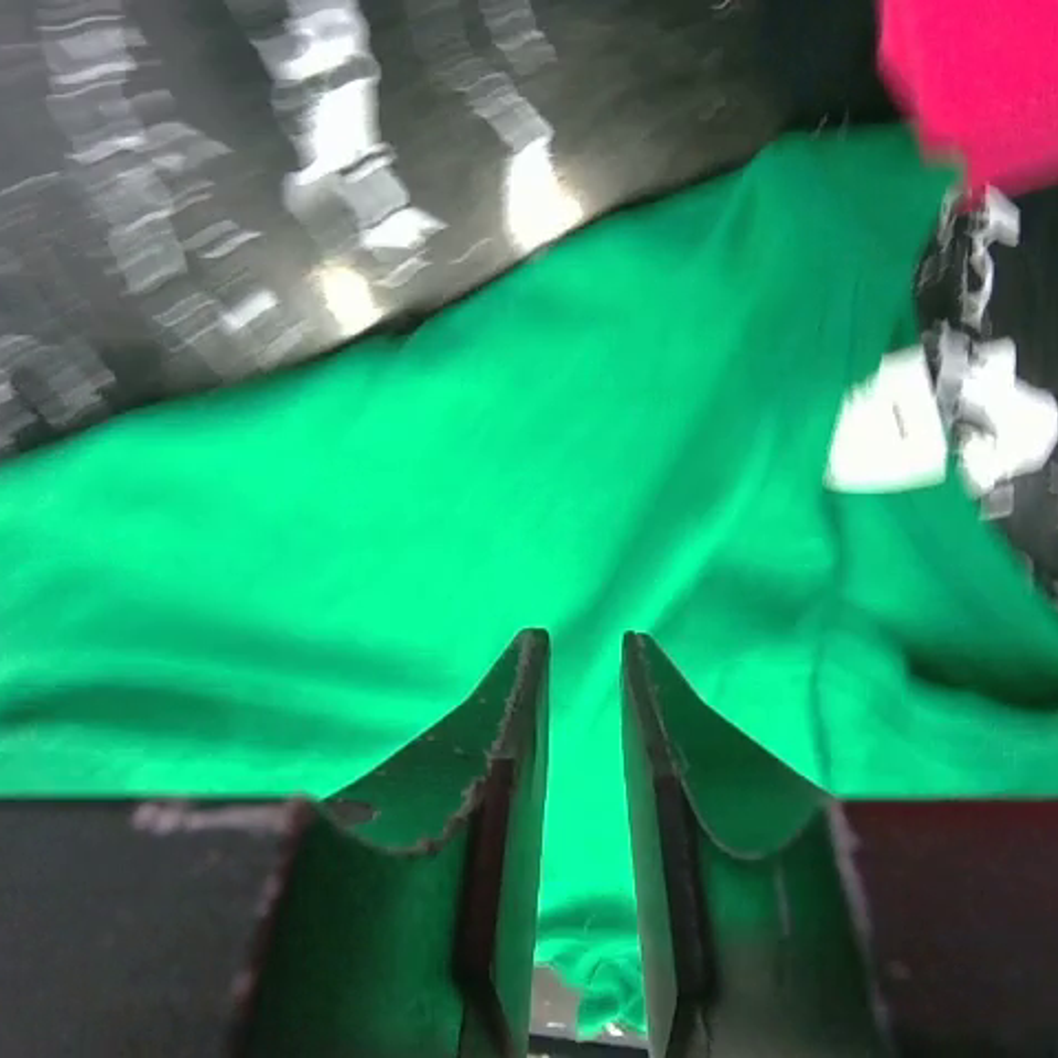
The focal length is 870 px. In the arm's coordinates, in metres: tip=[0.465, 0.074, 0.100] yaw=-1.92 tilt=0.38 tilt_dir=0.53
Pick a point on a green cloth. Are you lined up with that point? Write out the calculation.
Green cloth: at (228, 594)
Spot straight below the gripper: (692, 405)
Gap right in the image: about -0.171 m
Gap up in the image: about -0.103 m
Image right, in the arm's axes = (cos(yaw), sin(yaw)) = (cos(-1.92), sin(-1.92)) = (-0.342, -0.940)
Image up, in the arm's axes = (-sin(yaw), cos(yaw)) = (0.940, -0.342)
Move = gap right * image right + gap up * image up = -0.171 * (-0.342, -0.940) + (-0.103) * (0.940, -0.342) = (-0.038, 0.196) m
New position = tip + move = (0.465, 0.074) + (-0.038, 0.196) = (0.427, 0.270) m
Length of the move = sqrt((-0.038)^2 + 0.196^2) = 0.200 m
Lined up (within 0.02 m)? 0.200 >= 0.02, so no
